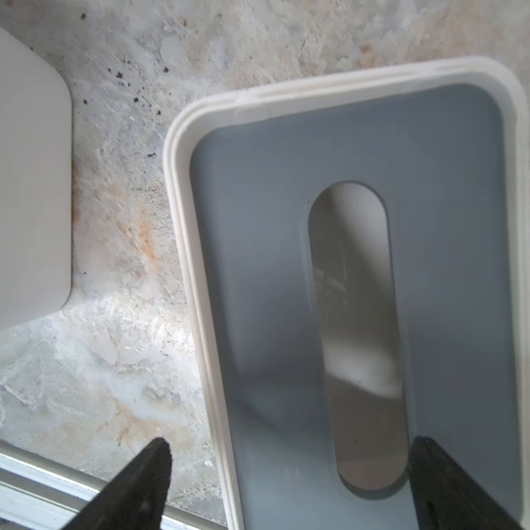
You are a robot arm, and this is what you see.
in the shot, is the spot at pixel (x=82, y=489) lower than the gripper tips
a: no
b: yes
b
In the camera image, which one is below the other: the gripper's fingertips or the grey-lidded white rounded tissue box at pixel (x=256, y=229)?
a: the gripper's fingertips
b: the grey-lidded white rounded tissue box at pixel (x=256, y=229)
a
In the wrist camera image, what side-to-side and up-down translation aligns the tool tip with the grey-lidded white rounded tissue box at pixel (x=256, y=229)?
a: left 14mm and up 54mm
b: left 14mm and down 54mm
a
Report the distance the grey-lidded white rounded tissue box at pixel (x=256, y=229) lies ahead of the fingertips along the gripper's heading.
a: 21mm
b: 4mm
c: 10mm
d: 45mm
d
